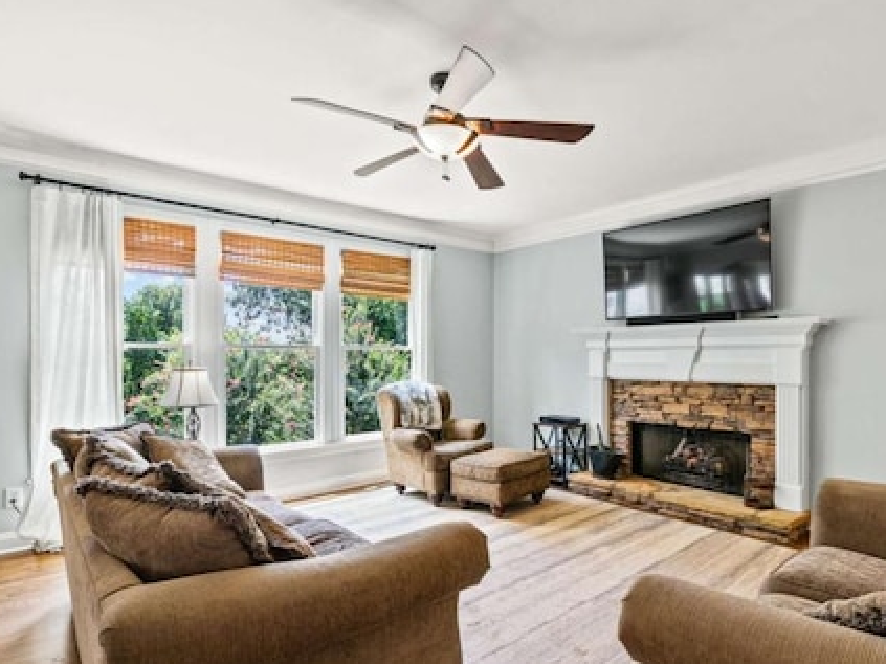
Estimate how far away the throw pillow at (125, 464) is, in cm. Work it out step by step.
Edge pixels: (74, 470), (165, 480)
Actual size ≈ 29.4 cm
Size in the image = √((165 - 74)² + (480 - 470)²) = 92 px
Focal length ≈ 530 px
Distance = focal length × actual size / size in the image = 530 × 29.4 / 92 = 169.4 cm
